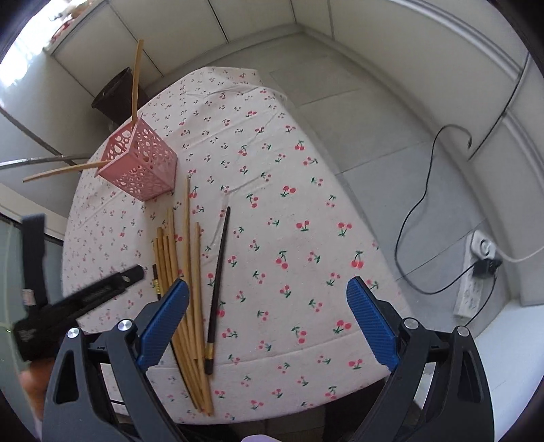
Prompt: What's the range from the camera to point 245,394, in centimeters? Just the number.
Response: 17.4

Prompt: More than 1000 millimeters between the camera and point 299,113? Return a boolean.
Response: false

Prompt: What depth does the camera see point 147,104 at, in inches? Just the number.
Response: 16.0

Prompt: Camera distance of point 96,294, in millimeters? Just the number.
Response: 120

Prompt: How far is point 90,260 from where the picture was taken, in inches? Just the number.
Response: 11.8

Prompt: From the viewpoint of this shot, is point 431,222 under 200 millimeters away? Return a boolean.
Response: false

